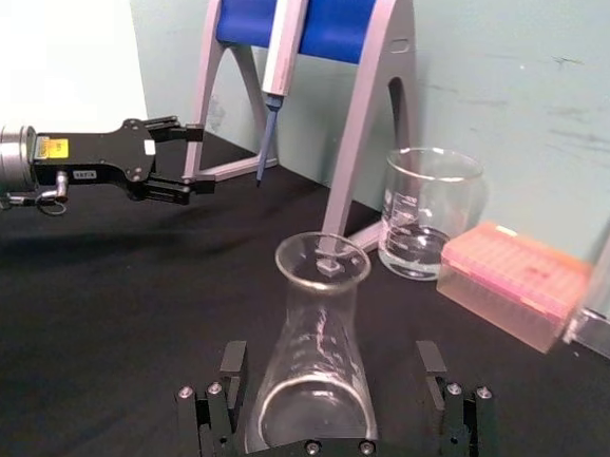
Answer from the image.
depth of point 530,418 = 0.29 m
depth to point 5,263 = 0.43 m
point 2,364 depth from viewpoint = 0.32 m
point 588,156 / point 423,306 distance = 0.20 m
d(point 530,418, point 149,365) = 0.28 m
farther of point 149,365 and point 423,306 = Point 423,306
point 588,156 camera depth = 0.36 m
